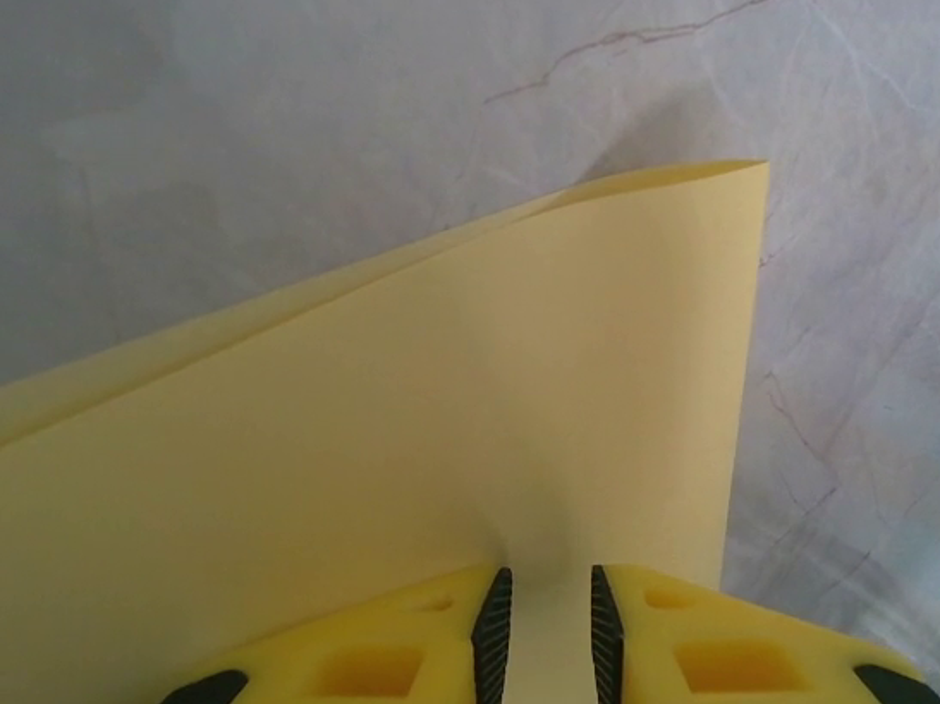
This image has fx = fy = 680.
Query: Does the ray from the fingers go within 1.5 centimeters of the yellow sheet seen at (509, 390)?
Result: no
